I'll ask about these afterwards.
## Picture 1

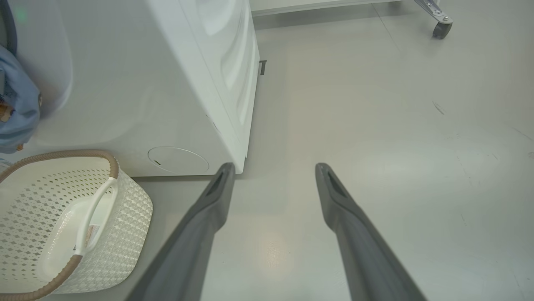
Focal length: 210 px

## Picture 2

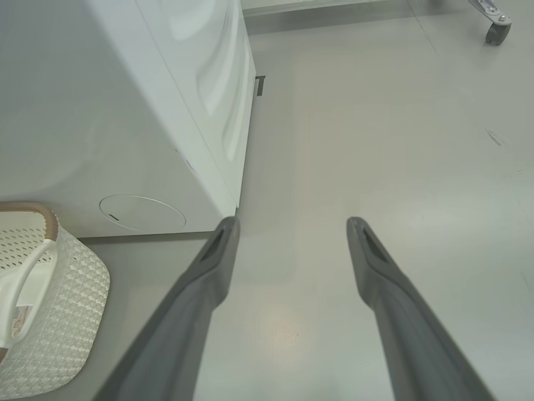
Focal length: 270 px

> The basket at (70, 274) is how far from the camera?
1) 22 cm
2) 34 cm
2
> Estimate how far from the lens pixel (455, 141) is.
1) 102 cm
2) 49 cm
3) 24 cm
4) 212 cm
2
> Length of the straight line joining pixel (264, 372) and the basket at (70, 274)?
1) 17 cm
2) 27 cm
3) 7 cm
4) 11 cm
2
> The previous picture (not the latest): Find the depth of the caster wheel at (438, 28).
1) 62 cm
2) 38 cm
1
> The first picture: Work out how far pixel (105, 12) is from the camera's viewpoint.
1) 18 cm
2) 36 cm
1
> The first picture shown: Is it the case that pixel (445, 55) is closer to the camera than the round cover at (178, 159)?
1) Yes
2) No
2
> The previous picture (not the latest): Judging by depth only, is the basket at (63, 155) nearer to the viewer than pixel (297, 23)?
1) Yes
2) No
1
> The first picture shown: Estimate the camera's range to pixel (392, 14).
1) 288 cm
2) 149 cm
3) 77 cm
3
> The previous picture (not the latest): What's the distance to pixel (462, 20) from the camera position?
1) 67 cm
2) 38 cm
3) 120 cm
1
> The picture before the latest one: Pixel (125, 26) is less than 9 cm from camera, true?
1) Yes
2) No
2
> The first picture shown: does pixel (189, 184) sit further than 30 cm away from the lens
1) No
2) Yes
2
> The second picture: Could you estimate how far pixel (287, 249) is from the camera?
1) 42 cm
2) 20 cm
1
